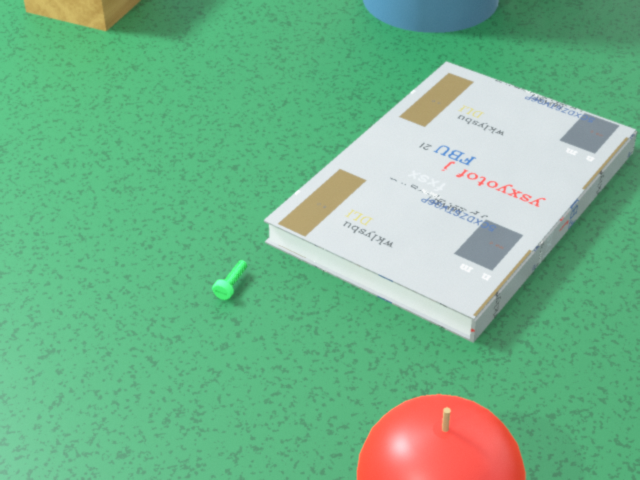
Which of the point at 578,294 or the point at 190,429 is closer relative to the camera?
the point at 190,429

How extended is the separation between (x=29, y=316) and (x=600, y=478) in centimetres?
26.3

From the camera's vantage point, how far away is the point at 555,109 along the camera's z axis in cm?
62.0

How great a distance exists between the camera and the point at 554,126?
608 mm

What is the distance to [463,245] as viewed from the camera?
53.8 cm

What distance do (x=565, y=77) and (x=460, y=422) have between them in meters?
0.324

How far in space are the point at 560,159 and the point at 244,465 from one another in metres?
0.239

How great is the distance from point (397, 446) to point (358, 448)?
68 millimetres

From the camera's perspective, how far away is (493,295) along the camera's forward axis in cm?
51.2

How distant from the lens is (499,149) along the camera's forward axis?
0.594m

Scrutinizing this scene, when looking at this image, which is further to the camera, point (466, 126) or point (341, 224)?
point (466, 126)

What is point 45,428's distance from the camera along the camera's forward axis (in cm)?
47.7

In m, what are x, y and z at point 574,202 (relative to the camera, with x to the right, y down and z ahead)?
(0.126, -0.019, 0.562)

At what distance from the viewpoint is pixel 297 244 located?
1.808ft

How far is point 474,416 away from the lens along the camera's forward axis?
0.408 metres

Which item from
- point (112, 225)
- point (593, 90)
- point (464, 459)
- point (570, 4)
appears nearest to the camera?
point (464, 459)

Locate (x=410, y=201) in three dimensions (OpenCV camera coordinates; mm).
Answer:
(45, -19, 563)
